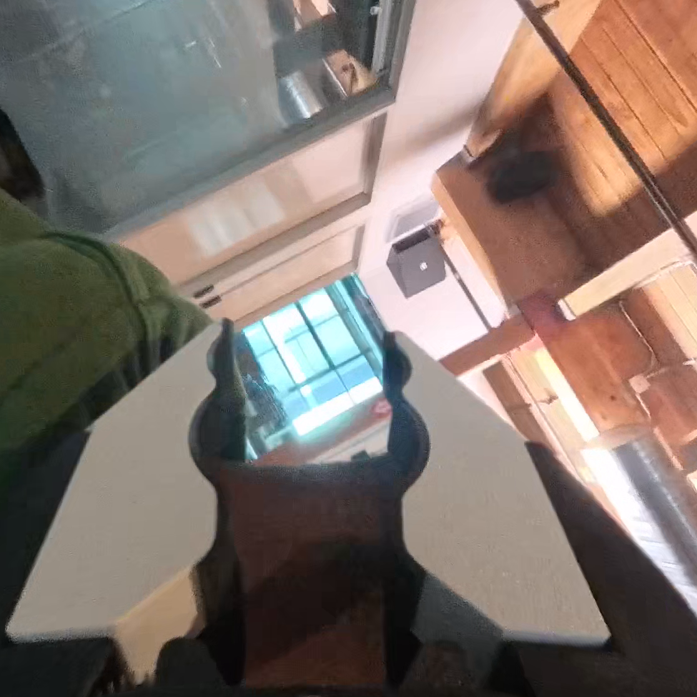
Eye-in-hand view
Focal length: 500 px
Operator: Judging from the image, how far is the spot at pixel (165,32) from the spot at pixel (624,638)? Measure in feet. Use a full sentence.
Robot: The distance separating the spot at pixel (165,32) and the spot at pixel (624,638) is roughly 6.7 feet.
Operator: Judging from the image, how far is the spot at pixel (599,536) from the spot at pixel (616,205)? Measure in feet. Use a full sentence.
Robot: The distance separating the spot at pixel (599,536) and the spot at pixel (616,205) is roughly 11.1 feet.
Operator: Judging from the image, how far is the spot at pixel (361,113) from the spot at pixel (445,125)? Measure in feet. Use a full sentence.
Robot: The distance separating the spot at pixel (361,113) and the spot at pixel (445,125) is roughly 2.5 feet.
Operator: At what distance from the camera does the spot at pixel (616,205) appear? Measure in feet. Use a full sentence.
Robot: The estimated depth of the spot at pixel (616,205) from the camera is 9.9 feet.
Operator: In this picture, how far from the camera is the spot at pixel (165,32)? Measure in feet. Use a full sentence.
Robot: From where the picture was taken, the spot at pixel (165,32) is about 5.5 feet away.
